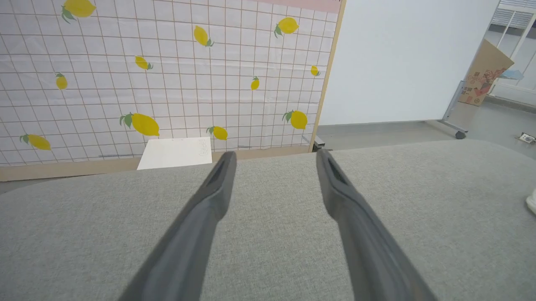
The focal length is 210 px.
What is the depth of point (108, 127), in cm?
64.8
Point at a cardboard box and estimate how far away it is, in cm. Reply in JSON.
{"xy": [492, 62], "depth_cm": 182.8}
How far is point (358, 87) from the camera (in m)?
1.04
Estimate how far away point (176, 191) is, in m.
0.25
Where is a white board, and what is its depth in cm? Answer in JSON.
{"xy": [179, 151], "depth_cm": 66.8}
